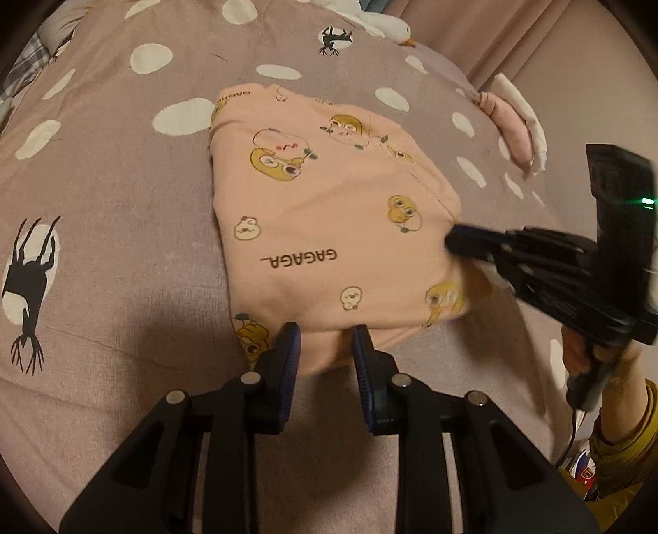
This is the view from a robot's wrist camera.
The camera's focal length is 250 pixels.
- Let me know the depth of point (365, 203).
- 0.151 m.
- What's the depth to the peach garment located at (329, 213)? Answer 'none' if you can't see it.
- 0.138 m.
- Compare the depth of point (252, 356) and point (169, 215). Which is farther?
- Point (169, 215).
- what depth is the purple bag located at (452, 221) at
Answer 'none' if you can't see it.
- none
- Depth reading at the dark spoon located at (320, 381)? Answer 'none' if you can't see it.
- none
